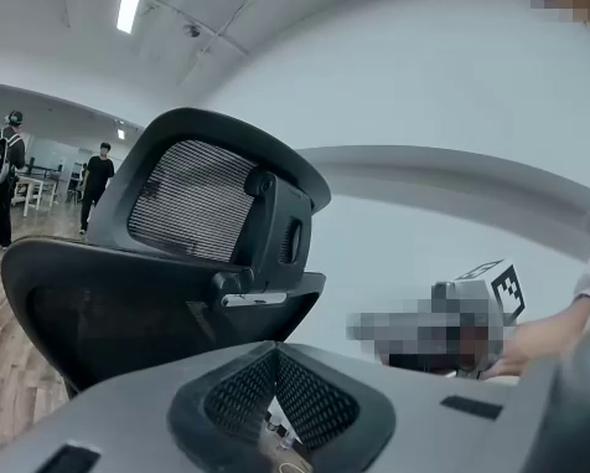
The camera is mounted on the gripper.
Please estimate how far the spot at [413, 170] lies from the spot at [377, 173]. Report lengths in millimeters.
175 millimeters
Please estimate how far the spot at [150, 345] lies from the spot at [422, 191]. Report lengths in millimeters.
1005 millimeters
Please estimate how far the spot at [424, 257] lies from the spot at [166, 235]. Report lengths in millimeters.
866 millimeters
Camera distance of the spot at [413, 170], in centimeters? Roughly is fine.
80 centimeters
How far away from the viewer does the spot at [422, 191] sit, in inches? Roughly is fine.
30 inches
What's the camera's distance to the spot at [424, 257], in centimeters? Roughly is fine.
71 centimeters
